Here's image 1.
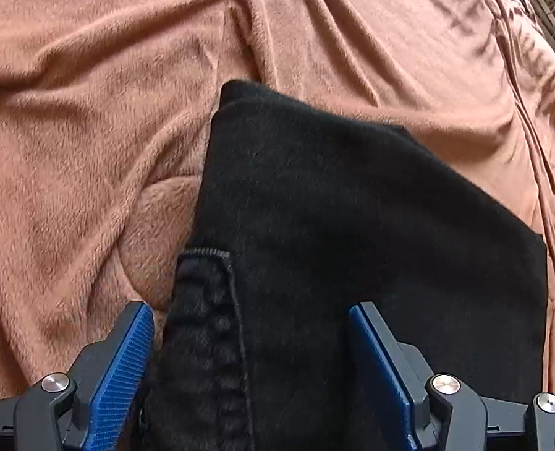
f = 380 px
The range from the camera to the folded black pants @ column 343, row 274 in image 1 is 11.9 cm.
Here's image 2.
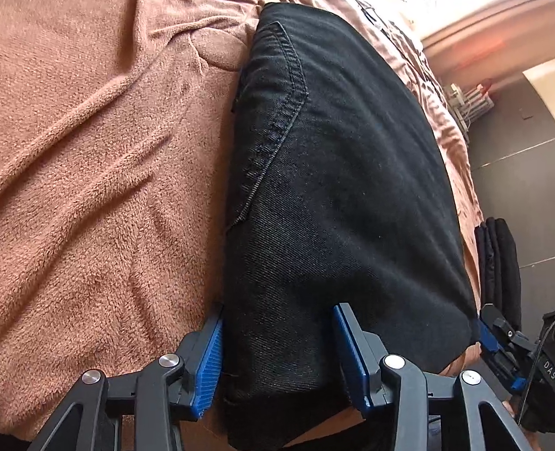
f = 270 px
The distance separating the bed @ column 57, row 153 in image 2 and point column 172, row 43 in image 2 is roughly 11.1 cm.
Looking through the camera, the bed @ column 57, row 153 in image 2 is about 8.3 cm away.
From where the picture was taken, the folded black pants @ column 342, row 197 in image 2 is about 12.7 cm away.
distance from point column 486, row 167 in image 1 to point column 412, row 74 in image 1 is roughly 10.3 cm
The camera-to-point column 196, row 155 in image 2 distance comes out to 13.2 cm.
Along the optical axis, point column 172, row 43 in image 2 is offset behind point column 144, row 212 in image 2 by 3.7 cm.
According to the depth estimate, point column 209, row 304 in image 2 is 11.3 cm from the camera.
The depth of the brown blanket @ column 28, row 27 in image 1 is 11.1 cm.
